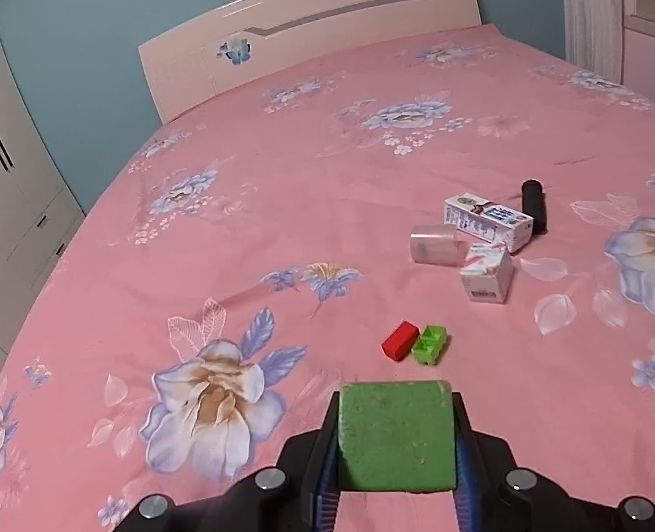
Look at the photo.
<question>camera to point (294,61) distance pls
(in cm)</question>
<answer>184.7 centimetres</answer>
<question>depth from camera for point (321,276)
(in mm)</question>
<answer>523 millimetres</answer>
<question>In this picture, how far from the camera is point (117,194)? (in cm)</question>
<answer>123.5 centimetres</answer>
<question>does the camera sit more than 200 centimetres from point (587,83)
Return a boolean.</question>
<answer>False</answer>
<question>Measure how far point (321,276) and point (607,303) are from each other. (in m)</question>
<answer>0.356 metres</answer>
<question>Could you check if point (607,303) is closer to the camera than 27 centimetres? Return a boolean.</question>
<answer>False</answer>
